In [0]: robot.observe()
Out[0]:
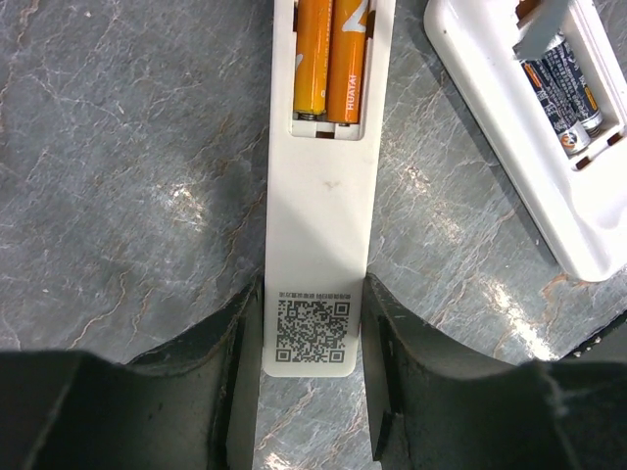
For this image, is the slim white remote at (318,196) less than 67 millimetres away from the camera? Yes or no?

No.

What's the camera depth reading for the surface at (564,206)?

Roughly 140 millimetres from the viewpoint.

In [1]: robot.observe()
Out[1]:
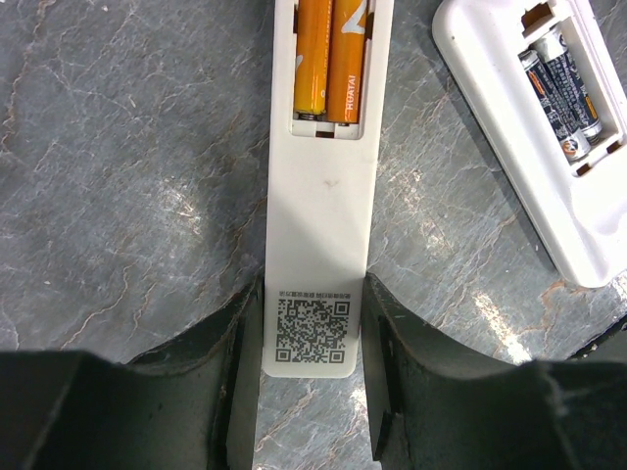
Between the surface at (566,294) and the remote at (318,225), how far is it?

About 130 millimetres.

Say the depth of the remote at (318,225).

It's 127 millimetres away.

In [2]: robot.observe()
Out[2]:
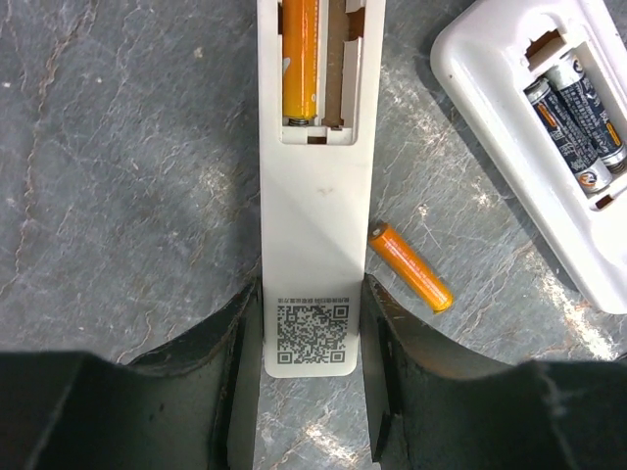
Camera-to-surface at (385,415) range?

Close to 88 millimetres.

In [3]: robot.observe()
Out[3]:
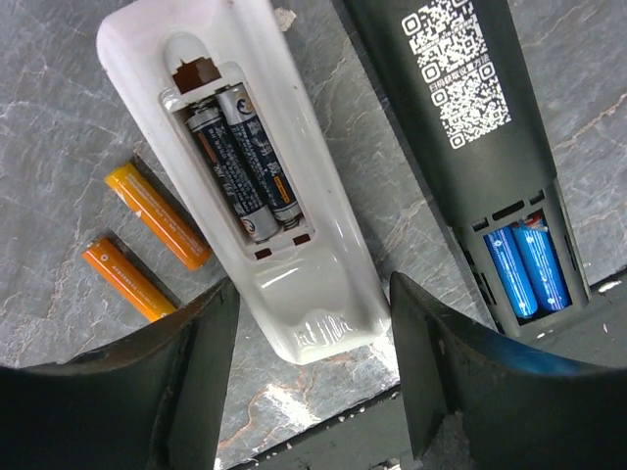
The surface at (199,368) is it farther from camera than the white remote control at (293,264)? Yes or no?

No.

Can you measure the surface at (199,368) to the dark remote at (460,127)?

They're about 100 millimetres apart.

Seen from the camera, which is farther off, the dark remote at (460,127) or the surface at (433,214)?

The surface at (433,214) is more distant.

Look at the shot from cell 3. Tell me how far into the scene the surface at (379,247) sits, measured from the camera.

I'd estimate 148 millimetres.

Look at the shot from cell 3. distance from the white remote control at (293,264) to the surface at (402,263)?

Roughly 48 millimetres.

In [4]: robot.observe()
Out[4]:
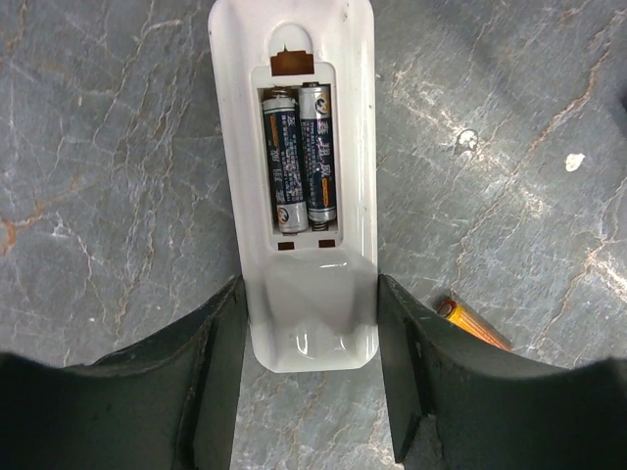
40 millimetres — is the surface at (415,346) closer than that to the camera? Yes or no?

No.

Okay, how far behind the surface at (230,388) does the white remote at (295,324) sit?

Depth difference is 26 millimetres.

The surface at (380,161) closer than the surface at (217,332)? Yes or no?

No.

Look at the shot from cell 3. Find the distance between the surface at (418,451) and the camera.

It's roughly 105 millimetres from the lens.

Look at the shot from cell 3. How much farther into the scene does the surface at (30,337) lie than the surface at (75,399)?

Roughly 113 millimetres farther from the camera.

